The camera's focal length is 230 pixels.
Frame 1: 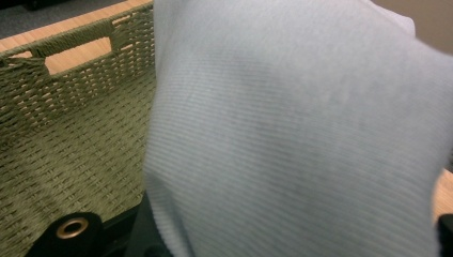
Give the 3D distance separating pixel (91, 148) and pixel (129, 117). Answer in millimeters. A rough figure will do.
around 65 mm
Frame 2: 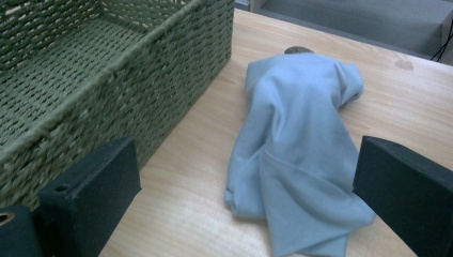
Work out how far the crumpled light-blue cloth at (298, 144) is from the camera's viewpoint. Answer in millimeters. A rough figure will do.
around 182 mm
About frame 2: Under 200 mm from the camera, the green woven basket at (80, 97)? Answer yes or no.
yes
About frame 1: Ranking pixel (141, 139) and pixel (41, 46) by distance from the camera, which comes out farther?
pixel (141, 139)
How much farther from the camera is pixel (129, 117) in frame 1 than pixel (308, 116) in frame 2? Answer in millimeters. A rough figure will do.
152 mm
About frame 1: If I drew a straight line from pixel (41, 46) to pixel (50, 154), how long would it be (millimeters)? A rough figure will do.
around 129 mm
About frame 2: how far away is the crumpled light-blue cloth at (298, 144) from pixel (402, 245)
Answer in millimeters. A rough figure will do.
around 136 mm
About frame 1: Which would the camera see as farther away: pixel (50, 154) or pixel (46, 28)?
pixel (46, 28)
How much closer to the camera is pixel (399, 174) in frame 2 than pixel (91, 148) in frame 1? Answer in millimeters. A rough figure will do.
228 mm
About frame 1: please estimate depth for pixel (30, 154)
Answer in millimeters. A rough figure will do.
around 280 mm
